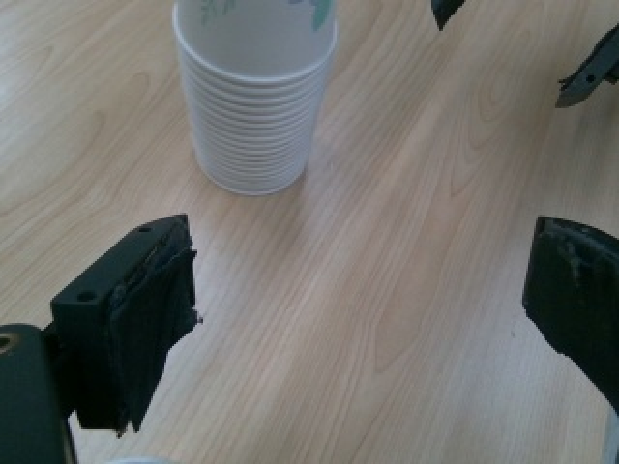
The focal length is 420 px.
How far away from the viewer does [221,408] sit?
0.205m

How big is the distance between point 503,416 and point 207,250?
185 millimetres

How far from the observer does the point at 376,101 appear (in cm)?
30.4

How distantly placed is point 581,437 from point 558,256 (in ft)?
0.647

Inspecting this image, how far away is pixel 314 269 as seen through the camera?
242 millimetres

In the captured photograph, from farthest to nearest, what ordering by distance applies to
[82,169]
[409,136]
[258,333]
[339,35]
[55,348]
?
[339,35], [409,136], [82,169], [258,333], [55,348]

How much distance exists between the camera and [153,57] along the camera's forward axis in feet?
0.961

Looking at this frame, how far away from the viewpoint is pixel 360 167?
27.7cm

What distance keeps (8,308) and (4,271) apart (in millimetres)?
20

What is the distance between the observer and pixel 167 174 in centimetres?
25.5

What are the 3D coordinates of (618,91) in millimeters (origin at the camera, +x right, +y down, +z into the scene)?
(261, -119, 348)

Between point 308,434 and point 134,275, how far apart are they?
164mm

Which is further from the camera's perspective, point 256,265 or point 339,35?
point 339,35

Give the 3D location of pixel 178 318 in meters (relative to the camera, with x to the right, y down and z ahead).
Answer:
(-0.028, 0.018, 0.089)

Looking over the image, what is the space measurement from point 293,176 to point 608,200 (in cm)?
22.9

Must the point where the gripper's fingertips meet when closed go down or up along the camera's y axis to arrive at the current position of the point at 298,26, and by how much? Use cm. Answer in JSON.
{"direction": "up", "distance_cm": 8.6}

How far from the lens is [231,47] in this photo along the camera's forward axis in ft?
0.533

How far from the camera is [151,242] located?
0.269 ft

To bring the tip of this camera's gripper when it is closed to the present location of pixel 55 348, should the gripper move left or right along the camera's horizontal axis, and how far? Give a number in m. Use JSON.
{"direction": "left", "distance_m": 0.051}

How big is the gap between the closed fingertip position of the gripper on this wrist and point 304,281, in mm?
127

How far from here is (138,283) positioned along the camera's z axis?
7.3cm

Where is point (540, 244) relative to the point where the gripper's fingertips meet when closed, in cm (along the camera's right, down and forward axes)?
(3.9, -0.5, -2.2)

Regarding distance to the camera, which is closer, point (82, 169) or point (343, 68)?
point (82, 169)

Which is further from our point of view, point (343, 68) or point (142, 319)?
point (343, 68)

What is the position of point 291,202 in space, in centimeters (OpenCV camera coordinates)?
(-1.1, -1.8, 25.9)

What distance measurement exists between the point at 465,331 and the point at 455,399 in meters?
0.038

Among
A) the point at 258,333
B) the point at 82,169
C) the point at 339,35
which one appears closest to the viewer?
the point at 258,333
